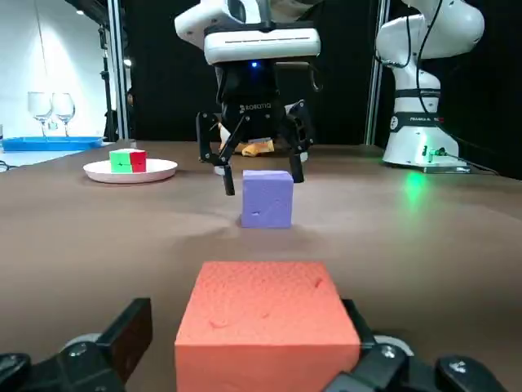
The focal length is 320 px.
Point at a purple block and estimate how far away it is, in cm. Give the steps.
Pixel: (267, 188)
Edge pixels: (266, 227), (268, 170)
Size in pixels = √((268 - 266)² + (227 - 170)²) = 57 px
True size ≈ 6.8 cm
Distance from the camera = focal length · true size / size in pixels = 320 · 6.8 / 57 = 38.2 cm
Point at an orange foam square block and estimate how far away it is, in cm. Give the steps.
Pixel: (267, 327)
Edge pixels: (180, 327), (353, 327)
Size in pixels = 353 - 180 = 173 px
True size ≈ 6.1 cm
Distance from the camera = focal length · true size / size in pixels = 320 · 6.1 / 173 = 11.3 cm
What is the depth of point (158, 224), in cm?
38.8
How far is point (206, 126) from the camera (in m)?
0.395
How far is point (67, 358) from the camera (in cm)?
9.3
